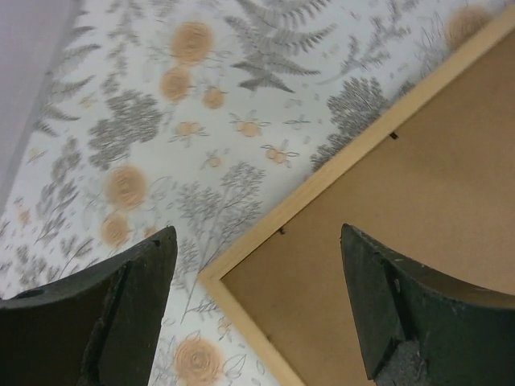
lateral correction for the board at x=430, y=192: right
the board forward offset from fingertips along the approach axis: 8.1 centimeters
